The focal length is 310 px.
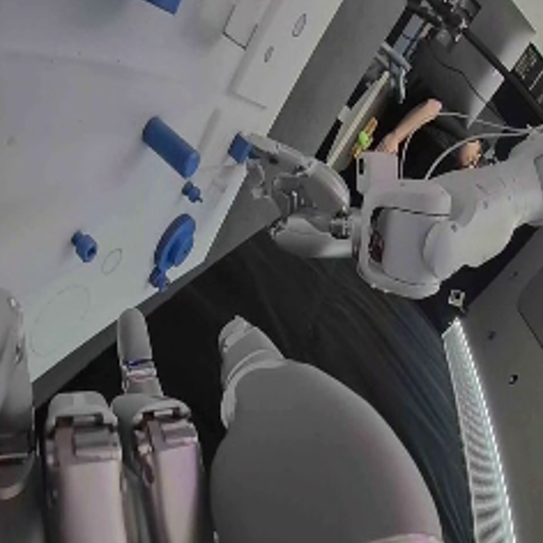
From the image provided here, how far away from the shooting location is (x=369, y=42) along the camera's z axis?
0.612 metres

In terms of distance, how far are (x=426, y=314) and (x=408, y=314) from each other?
490 mm

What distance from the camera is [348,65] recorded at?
59.0cm

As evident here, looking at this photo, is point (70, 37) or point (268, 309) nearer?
point (70, 37)

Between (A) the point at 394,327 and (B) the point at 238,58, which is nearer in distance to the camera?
(B) the point at 238,58

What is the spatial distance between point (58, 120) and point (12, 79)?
1.25 inches

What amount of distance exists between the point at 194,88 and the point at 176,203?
0.112 m

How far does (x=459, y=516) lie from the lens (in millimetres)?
1343

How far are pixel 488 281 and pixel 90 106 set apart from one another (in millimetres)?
3522

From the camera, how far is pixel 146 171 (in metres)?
0.210

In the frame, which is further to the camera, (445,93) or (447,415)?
(447,415)

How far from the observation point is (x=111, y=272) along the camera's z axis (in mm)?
260

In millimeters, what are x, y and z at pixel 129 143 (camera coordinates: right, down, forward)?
(-84, -67, 177)

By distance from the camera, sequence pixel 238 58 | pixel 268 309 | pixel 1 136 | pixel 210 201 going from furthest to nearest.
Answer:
pixel 268 309 > pixel 210 201 > pixel 238 58 > pixel 1 136

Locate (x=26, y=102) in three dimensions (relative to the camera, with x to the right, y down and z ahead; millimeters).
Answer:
(-95, -62, 98)

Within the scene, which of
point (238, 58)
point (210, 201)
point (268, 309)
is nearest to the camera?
point (238, 58)

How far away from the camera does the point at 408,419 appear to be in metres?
1.524

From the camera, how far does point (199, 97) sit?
9.24 inches

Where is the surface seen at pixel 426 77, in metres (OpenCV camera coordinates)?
(0.869, -0.892, 1.570)

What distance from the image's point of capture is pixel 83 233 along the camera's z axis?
177 millimetres

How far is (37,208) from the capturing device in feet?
0.426

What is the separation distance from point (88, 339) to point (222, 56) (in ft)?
0.815

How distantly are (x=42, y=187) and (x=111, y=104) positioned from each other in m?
0.050
